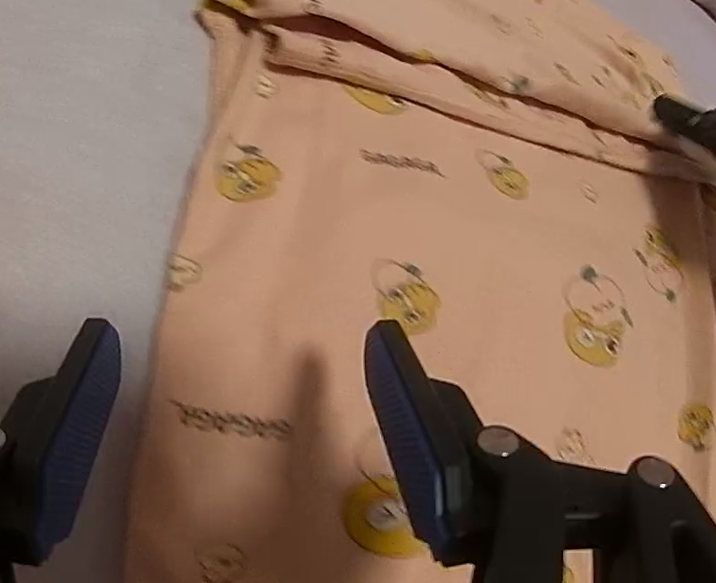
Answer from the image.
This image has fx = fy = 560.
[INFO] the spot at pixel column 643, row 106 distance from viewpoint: 33.0cm
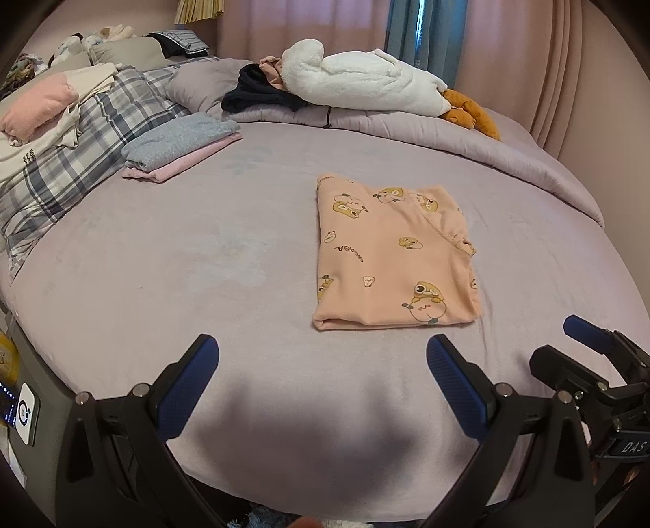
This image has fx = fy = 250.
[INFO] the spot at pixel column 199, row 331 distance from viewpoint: 19.8cm
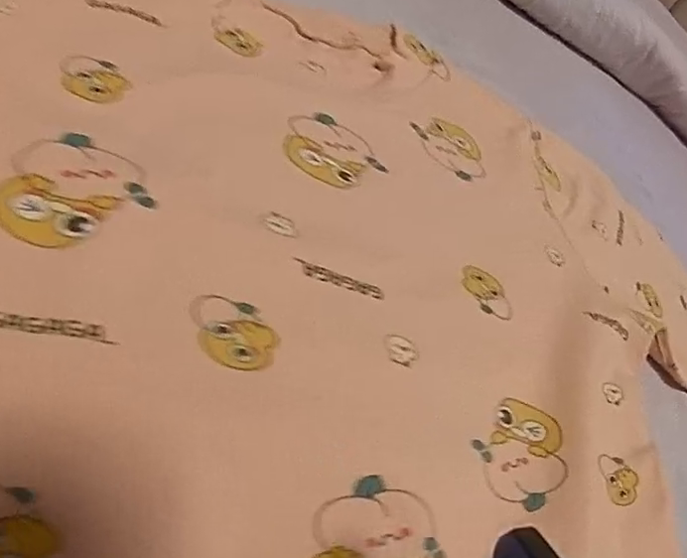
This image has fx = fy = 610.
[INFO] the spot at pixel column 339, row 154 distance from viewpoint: 24.7cm
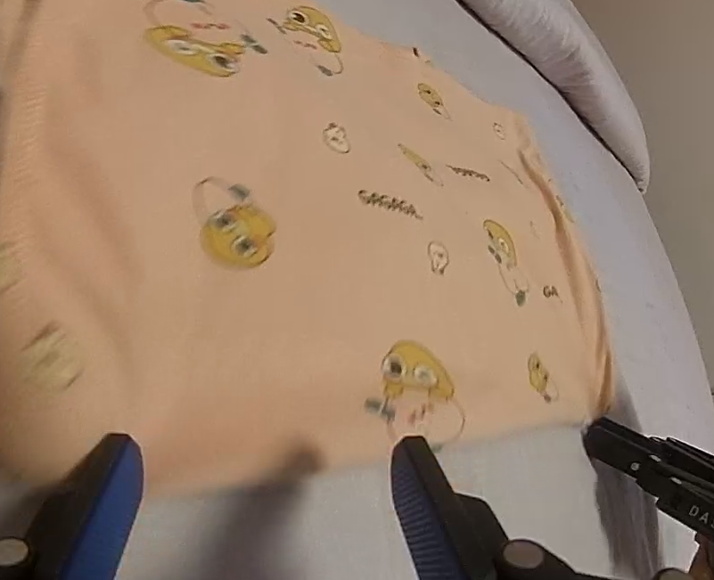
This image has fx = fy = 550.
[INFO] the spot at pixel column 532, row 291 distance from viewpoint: 29.5cm
